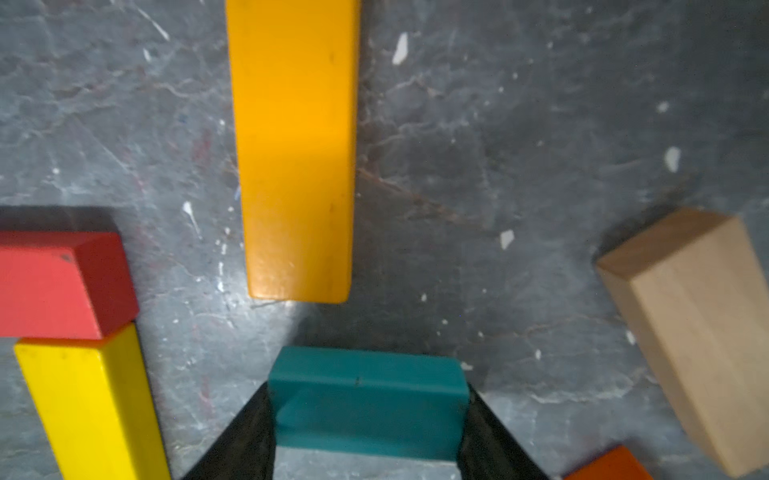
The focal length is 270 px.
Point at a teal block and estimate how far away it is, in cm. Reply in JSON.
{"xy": [366, 403], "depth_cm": 8.4}
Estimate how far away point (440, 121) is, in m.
0.08
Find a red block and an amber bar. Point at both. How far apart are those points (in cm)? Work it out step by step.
Red block: pixel (63, 287), depth: about 8.0 cm
Amber bar: pixel (294, 146), depth: about 6.8 cm
Difference in the image plane: about 8.0 cm
Depth difference = 8.0 - 6.8 = 1.2 cm
Total distance = sqrt(difference in the image plane^2 + depth difference^2) = sqrt(8.0^2 + 1.2^2) = 8.1 cm
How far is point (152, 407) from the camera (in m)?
0.11
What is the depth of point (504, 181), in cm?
8.3
